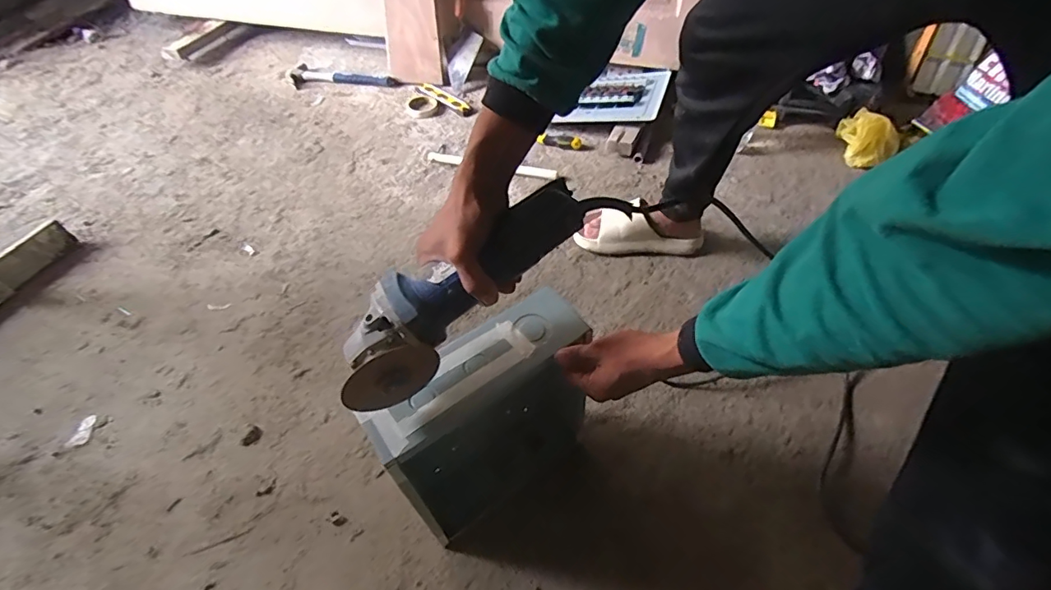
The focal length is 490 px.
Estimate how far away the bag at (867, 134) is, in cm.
115.9
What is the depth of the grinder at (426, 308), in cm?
45.5
